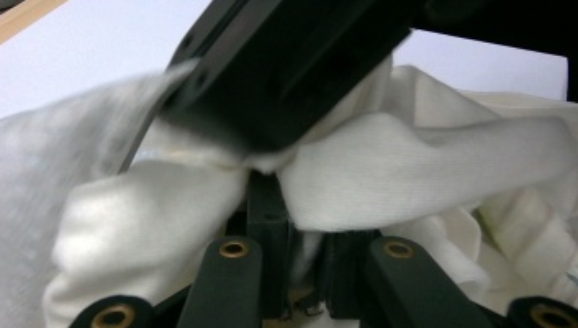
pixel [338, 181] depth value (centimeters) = 7.8
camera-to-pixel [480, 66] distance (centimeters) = 31.8
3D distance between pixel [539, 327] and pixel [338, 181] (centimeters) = 4.1
